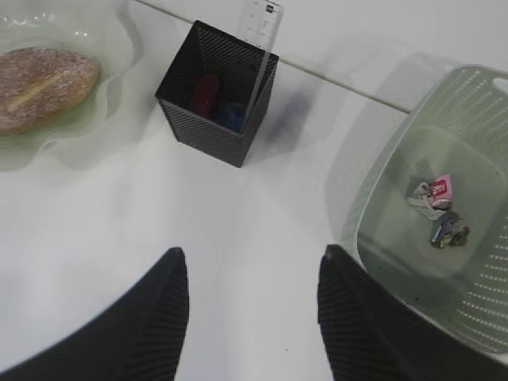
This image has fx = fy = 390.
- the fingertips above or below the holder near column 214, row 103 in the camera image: Below.
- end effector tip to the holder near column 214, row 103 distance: 26.3 cm.
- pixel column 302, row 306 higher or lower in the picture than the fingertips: Lower.
